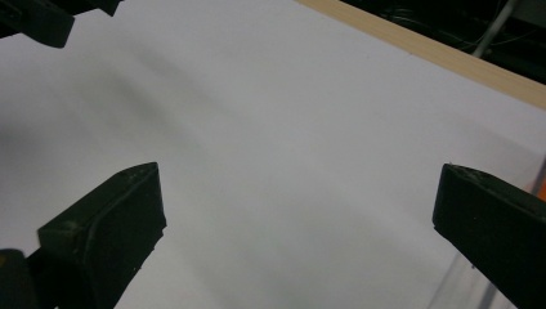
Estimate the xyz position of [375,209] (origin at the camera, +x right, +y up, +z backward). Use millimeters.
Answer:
(86, -46, -233)

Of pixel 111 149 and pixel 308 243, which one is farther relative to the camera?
pixel 111 149

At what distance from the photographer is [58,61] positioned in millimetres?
352

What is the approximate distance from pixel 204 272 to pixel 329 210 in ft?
0.35

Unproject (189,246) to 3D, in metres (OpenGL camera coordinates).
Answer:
(-0.062, -0.070, -0.212)

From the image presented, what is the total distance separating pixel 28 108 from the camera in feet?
0.98

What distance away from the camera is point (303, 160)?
0.26m

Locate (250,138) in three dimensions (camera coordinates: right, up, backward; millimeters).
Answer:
(-22, 16, -279)

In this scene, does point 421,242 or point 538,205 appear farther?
point 421,242

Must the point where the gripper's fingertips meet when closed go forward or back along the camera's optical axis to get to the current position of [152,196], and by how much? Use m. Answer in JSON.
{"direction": "back", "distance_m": 0.035}

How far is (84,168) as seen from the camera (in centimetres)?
25.4

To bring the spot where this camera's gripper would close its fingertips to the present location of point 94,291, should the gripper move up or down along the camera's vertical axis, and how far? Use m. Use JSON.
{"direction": "down", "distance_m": 0.022}

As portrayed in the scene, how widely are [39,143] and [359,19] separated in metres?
0.48

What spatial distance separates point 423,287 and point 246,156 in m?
0.17

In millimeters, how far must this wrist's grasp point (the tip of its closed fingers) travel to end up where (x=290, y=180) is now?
138

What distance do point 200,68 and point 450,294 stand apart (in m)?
0.33

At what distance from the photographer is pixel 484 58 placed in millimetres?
1443

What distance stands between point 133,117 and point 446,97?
0.35 meters

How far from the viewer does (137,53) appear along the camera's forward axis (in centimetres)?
36.6

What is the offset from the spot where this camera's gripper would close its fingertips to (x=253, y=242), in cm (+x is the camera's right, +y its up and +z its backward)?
(-2.4, -6.1, -10.2)

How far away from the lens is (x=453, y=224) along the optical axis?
8.1 cm

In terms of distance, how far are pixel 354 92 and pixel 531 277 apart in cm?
28.3

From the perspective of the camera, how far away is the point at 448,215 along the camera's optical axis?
0.271 feet

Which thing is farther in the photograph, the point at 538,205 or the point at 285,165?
the point at 285,165

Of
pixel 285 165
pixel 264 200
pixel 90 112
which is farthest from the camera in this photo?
pixel 90 112

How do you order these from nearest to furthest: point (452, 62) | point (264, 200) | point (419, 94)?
point (264, 200) → point (419, 94) → point (452, 62)

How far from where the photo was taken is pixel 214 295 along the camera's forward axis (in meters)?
0.19
